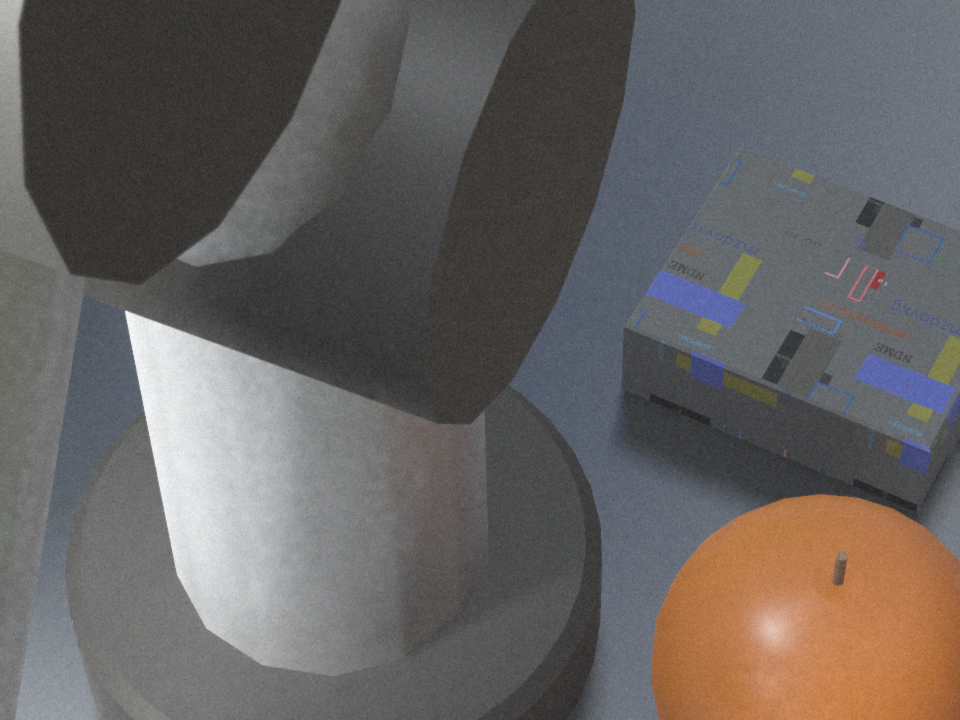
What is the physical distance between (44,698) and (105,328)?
0.12 m

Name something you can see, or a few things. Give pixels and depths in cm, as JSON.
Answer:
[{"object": "box", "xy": [809, 328], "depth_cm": 69.2}]

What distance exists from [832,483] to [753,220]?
7.4cm

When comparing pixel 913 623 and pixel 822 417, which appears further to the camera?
pixel 822 417

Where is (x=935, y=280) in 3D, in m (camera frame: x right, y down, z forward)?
(0.119, -0.021, 0.701)

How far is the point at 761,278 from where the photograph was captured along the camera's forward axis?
2.305 ft

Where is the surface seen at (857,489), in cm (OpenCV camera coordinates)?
(9.7, 3.3, 69.6)

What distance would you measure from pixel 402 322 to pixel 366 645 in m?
0.16

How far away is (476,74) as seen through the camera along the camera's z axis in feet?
1.53

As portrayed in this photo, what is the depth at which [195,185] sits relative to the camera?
14.08 inches

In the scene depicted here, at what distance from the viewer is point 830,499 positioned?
61.7 cm

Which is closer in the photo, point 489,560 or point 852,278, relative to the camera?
point 489,560

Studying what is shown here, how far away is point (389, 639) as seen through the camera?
2.028ft

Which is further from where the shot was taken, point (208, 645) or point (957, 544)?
point (957, 544)

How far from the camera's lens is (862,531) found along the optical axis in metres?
0.60

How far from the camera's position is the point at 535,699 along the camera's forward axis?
0.62m

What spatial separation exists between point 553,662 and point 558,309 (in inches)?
5.33

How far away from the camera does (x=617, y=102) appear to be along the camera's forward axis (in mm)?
548
